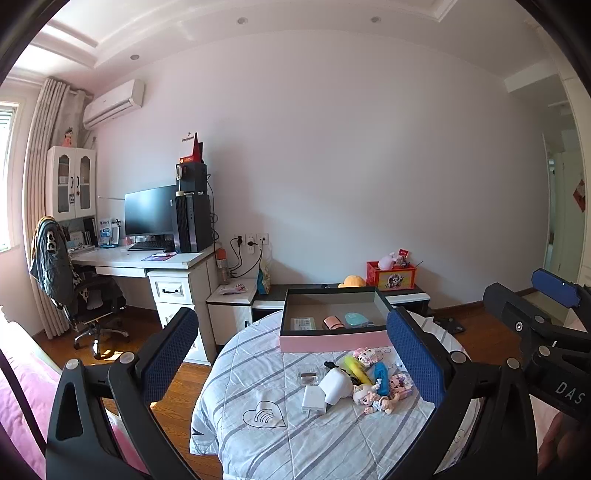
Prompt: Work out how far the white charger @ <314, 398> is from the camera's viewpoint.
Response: 30cm

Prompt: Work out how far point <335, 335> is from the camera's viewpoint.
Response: 44cm

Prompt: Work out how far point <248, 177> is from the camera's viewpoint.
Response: 156cm

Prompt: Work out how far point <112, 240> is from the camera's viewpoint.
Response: 164cm

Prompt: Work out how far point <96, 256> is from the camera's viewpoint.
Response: 131cm

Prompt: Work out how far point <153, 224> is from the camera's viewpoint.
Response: 148cm

